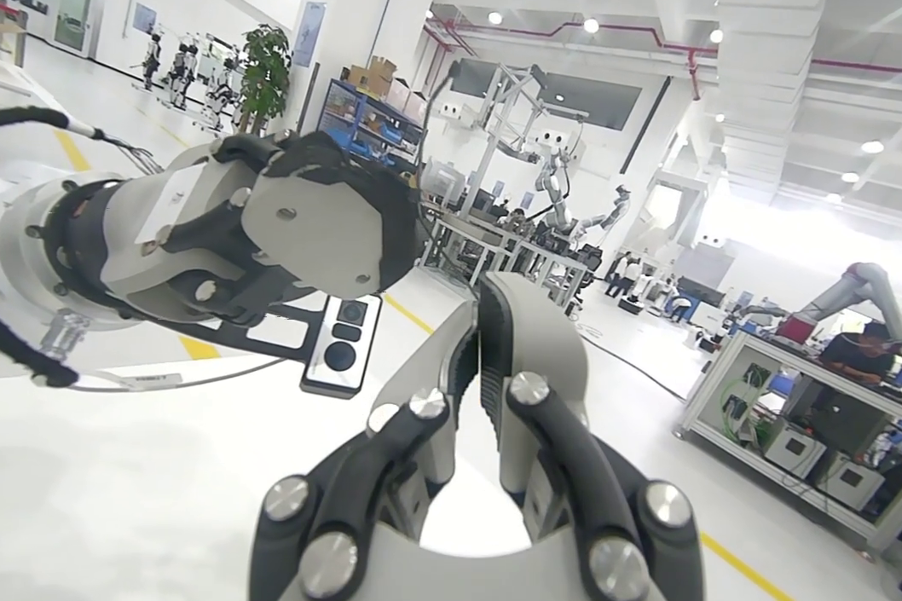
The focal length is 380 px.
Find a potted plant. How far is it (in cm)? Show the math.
Position in the image: (268, 53)
Opposite edges: (263, 126), (269, 24)
Size in pixels = sqrt((269 - 263)^2 + (126 - 24)^2) = 102 px
True size: about 123.4 cm
Depth = focal length * true size / size in pixels = 380 * 123.4 / 102 = 459.7 cm
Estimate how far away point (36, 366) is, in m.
0.159
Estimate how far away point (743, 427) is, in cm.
284.7
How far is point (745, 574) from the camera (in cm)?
175.2
